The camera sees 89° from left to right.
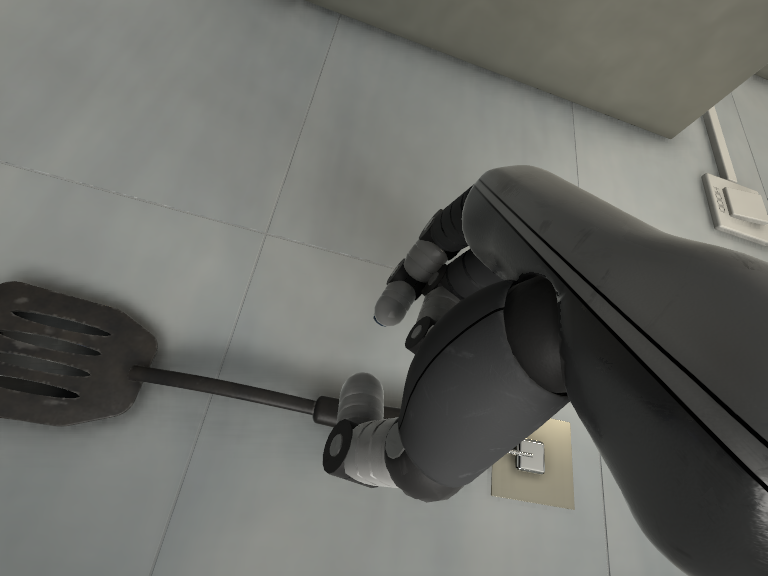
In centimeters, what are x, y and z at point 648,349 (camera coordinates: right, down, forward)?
(5.0, 1.2, 7.4)

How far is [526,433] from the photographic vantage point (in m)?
0.110

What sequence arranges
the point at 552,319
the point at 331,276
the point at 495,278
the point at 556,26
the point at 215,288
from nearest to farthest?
the point at 552,319
the point at 495,278
the point at 215,288
the point at 331,276
the point at 556,26

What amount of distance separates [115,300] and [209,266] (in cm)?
6.4

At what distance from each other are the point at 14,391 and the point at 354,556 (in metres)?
0.222

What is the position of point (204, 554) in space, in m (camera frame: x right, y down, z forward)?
(-0.105, 0.156, 0.229)

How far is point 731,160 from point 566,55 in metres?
0.309

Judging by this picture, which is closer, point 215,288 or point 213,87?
point 215,288

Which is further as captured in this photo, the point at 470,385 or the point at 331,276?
the point at 331,276

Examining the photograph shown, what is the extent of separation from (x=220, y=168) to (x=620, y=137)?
48.1 cm

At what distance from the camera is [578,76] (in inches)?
18.42

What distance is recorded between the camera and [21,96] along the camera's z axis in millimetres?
308

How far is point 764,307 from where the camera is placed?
0.215 ft

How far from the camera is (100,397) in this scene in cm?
23.3

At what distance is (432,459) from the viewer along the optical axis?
0.398 feet

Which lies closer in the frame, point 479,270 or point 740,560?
point 740,560

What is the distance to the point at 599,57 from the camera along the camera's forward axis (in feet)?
1.459

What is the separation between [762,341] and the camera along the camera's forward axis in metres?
0.063

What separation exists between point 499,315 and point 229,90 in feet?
1.207

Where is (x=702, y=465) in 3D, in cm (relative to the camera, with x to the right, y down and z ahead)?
(5.1, 2.8, 6.2)

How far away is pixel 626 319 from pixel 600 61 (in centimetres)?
49.7

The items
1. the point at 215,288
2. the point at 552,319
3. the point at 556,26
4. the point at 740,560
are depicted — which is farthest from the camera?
the point at 556,26

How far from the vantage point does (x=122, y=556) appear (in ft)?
0.718
